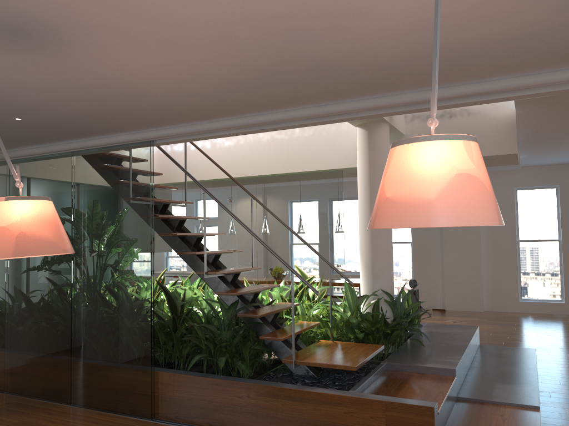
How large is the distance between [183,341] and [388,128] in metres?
2.83

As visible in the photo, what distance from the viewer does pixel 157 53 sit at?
2.36 m

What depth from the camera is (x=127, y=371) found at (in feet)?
13.4

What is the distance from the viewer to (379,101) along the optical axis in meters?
3.13

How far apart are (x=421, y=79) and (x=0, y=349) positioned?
15.3 ft

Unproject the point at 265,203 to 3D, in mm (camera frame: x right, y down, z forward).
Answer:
(-242, -119, 6396)

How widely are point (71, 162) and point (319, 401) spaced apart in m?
3.00

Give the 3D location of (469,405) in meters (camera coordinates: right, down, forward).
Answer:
(1.43, 1.49, 3.81)

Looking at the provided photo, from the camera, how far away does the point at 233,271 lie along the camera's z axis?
14.1 feet

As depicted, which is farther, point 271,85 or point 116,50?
point 271,85

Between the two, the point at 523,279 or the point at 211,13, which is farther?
the point at 523,279

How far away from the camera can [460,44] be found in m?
2.33

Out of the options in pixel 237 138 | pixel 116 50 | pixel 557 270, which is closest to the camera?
pixel 116 50

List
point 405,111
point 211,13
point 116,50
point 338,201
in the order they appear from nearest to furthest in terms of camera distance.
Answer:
1. point 211,13
2. point 116,50
3. point 405,111
4. point 338,201

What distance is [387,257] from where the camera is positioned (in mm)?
4754

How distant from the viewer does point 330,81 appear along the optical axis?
284 cm

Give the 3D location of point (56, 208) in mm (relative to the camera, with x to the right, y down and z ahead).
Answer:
(-2101, -38, 4550)

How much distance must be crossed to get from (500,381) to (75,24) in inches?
168

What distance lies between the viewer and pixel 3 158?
479 centimetres

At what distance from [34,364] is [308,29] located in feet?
13.5

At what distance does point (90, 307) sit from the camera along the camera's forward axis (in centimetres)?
432

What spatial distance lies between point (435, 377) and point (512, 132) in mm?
2620

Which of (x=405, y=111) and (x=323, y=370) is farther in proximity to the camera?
(x=323, y=370)
